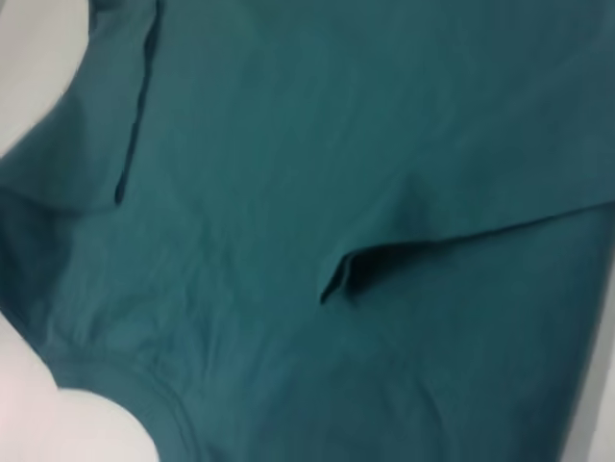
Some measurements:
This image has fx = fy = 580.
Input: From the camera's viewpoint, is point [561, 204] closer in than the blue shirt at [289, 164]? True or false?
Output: true
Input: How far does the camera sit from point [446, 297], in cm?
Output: 24.6 cm
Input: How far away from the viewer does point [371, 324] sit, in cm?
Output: 26.5 cm
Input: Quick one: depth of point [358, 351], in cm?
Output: 26.4 cm
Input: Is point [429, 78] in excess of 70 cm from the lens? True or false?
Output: false
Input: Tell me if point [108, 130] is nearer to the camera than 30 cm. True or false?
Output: false
